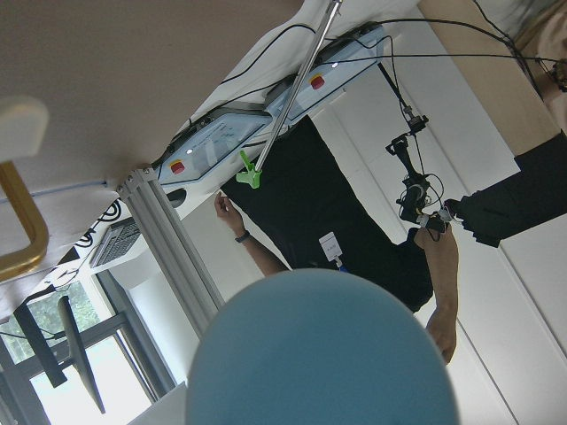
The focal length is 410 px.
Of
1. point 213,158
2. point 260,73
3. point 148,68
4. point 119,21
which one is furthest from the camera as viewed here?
point 213,158

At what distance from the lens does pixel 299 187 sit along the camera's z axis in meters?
1.357

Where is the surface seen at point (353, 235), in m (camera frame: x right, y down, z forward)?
(0.226, 0.069, 1.349)

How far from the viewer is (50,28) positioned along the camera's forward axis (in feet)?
0.936

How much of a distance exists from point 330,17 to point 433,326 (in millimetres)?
824

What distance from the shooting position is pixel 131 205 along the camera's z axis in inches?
24.94

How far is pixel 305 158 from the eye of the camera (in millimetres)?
1374

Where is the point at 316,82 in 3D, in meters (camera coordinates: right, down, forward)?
(0.070, -0.284, 0.884)

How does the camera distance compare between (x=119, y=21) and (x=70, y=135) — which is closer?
(x=119, y=21)

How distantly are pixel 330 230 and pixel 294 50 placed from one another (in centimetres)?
67.5

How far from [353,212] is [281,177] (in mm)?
263

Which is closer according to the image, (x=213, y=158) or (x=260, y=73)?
(x=260, y=73)

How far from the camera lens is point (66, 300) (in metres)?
1.081

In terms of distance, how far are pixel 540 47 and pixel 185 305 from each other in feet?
3.900

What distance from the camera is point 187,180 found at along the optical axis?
1078mm

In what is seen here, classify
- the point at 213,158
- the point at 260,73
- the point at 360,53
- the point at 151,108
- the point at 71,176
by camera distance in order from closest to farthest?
the point at 151,108, the point at 71,176, the point at 260,73, the point at 360,53, the point at 213,158

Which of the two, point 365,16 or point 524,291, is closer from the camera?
point 365,16

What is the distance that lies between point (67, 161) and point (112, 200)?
0.713 ft

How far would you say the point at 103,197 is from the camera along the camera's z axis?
26.10 inches

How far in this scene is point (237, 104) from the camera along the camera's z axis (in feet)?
2.901

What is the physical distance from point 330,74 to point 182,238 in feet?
1.804

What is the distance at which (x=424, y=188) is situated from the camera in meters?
1.127

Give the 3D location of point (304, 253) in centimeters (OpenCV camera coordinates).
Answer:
(6.7, 12.7, 135.5)
